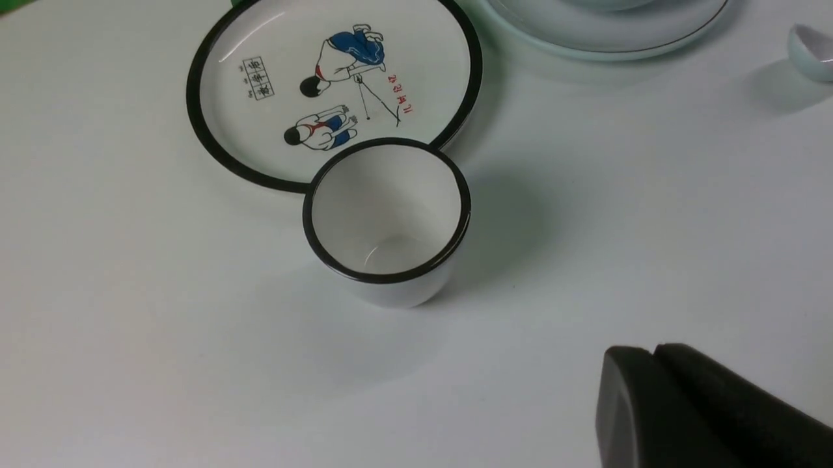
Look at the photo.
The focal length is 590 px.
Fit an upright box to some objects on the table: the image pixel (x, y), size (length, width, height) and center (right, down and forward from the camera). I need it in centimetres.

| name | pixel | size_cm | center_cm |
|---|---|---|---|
| white cup | [390, 217] | [7.4, 7.4, 7.7] | [-1.1, 0.6, 29.9] |

